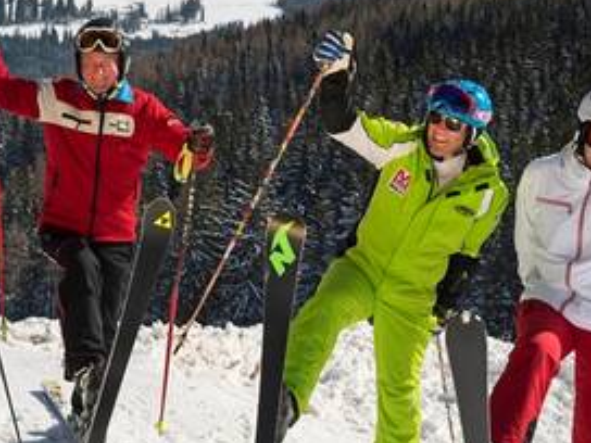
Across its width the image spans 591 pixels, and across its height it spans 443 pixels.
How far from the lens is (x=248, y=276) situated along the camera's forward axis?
4794 centimetres

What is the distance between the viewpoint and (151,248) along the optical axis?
6.53 meters

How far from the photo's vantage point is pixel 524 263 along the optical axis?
637cm

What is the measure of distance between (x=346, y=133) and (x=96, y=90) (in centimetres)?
161

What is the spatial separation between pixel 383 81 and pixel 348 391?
187 feet

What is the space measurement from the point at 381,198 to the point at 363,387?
134 inches

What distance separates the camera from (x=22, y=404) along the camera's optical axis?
7.96 m

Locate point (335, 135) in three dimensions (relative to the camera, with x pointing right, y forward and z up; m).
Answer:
(0.21, 6.29, 0.48)

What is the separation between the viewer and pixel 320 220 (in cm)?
4709

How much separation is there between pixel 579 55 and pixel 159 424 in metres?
68.2

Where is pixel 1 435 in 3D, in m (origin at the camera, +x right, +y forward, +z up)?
(-2.02, 7.33, -1.49)

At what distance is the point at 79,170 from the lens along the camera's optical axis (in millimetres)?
6801

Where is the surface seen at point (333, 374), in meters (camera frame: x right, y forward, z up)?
(0.29, 9.37, -1.28)

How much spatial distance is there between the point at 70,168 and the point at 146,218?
0.66 metres

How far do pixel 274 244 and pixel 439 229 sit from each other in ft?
2.88

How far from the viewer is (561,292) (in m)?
6.18

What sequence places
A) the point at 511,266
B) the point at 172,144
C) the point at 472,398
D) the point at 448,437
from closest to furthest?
the point at 472,398, the point at 172,144, the point at 448,437, the point at 511,266

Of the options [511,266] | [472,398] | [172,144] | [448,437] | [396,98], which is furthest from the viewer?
[396,98]

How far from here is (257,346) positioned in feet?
33.1

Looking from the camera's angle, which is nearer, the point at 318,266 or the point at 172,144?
the point at 172,144

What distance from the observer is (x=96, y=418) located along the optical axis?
613 cm

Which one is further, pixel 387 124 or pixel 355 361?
pixel 355 361

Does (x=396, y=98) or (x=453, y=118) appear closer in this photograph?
(x=453, y=118)
